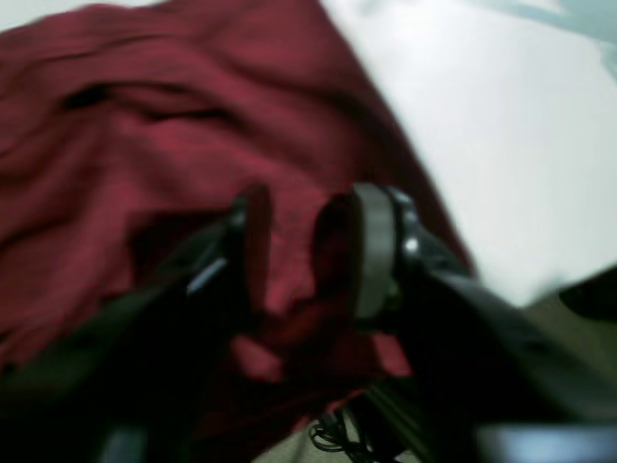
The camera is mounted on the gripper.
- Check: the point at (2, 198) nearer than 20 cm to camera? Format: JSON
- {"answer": true}
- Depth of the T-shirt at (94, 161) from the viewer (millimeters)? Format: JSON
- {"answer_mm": 138}
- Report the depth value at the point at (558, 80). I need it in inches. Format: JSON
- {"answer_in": 8.1}
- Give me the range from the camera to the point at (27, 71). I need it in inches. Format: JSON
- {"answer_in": 5.4}
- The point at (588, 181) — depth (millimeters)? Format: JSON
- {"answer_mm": 198}
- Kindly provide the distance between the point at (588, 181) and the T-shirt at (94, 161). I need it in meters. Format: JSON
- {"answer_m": 0.254}
